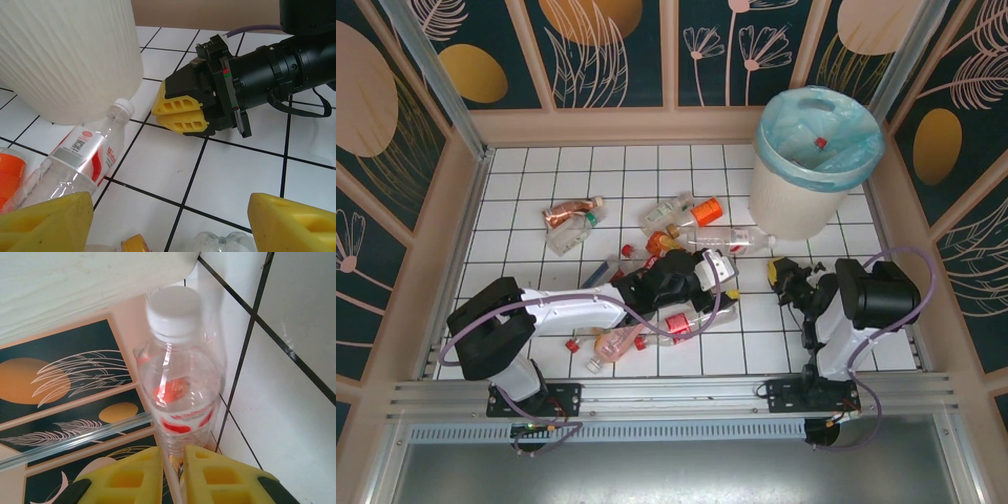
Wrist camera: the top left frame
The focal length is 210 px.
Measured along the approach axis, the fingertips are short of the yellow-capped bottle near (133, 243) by 48 millimetres.
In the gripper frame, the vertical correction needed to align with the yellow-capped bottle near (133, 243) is 100 millimetres down.
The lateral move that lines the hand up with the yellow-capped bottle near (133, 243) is 31 millimetres to the left.
